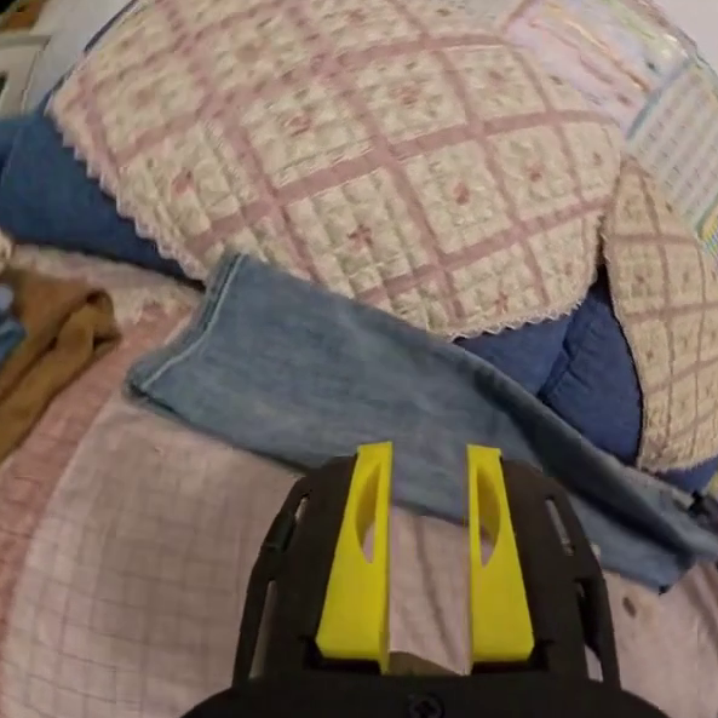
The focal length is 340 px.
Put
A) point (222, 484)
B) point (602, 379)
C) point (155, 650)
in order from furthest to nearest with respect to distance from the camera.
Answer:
point (602, 379), point (222, 484), point (155, 650)

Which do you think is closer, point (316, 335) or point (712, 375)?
point (316, 335)

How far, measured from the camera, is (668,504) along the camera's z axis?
62.2cm

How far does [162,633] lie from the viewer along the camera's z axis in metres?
0.152

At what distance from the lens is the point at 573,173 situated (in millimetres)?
521

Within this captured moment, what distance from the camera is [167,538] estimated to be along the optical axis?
207 mm

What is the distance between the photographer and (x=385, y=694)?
37 millimetres

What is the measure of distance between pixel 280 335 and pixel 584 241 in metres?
0.581

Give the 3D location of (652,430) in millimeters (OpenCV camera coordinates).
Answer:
(747, 142, 652)

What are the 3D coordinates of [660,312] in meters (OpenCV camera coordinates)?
(0.697, -0.159, 0.616)

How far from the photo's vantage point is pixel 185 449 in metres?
0.274

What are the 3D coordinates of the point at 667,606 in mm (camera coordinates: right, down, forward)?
(538, 407, 319)

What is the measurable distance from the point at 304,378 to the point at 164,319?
0.204 metres

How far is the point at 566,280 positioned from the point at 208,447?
24.36 inches

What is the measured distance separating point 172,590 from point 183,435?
0.137 m

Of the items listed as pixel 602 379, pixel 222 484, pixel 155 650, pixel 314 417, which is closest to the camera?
pixel 155 650

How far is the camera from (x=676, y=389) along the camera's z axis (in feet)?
2.117

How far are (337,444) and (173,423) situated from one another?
0.165 metres

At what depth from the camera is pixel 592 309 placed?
25.10 inches

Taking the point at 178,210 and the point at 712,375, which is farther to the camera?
the point at 712,375

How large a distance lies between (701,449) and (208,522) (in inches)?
51.84

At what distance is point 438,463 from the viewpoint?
1.288 ft

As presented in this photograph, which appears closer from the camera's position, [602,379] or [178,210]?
[178,210]
